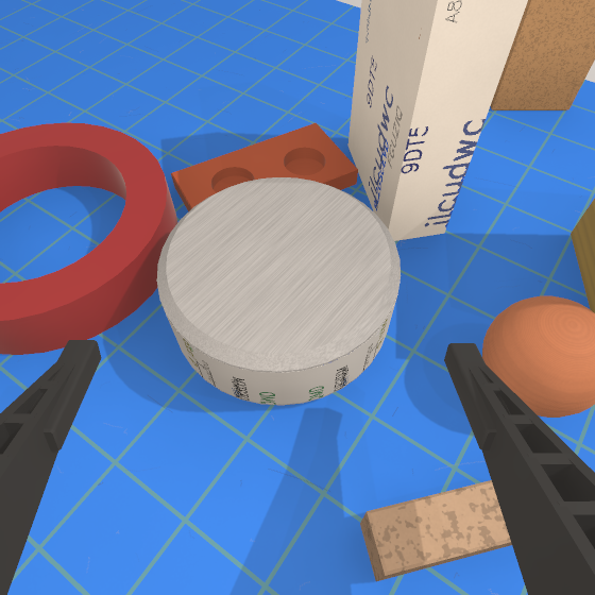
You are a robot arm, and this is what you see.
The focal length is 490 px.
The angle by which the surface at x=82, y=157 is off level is 90 degrees.
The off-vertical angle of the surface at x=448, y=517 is 90 degrees.
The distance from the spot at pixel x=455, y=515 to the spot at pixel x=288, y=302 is 8 centimetres.
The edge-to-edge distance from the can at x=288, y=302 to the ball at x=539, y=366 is 3 centimetres.
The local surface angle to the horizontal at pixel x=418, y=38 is 90 degrees.
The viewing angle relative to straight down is 34 degrees.
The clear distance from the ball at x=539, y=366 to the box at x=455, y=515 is 2 centimetres.
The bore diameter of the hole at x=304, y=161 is 2 centimetres.
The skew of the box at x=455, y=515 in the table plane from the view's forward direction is 78 degrees.
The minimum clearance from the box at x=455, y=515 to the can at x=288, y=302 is 4 centimetres.
